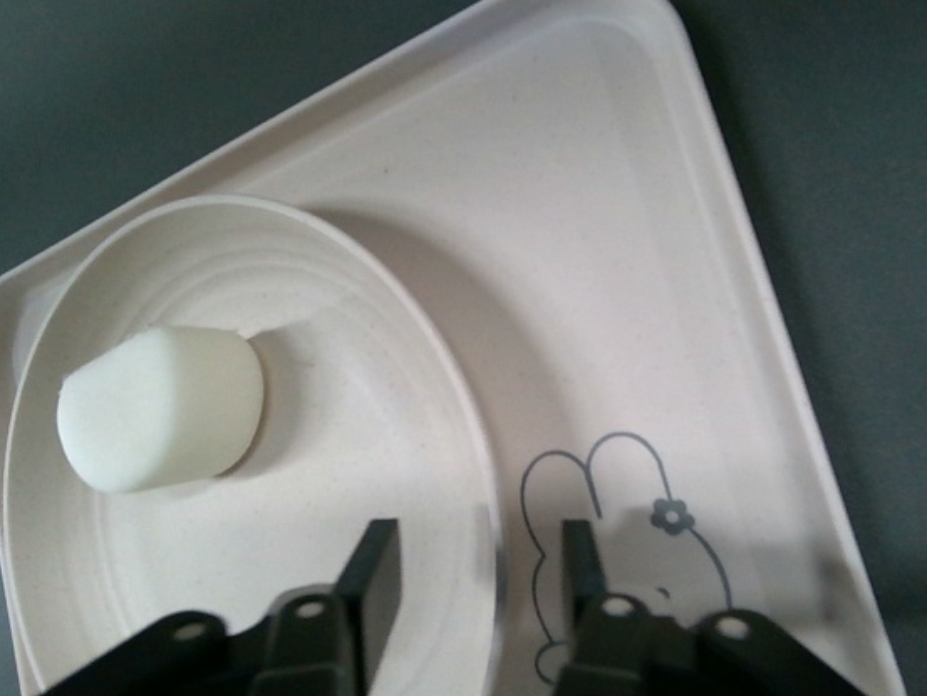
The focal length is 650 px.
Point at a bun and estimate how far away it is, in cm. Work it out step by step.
Pixel: (160, 408)
Opposite edges: (56, 425), (265, 388)
Apparent size = sqrt((265 - 56)^2 + (425 - 388)^2) = 212 px
Actual size: about 6.1 cm
Depth = focal length * actual size / apparent size = 650 * 6.1 / 212 = 18.7 cm
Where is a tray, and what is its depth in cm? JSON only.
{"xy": [637, 250], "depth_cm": 16.8}
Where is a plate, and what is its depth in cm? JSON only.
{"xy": [369, 418], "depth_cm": 19.8}
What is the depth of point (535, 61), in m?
0.178
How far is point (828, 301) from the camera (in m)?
0.152
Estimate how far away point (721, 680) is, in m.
0.100
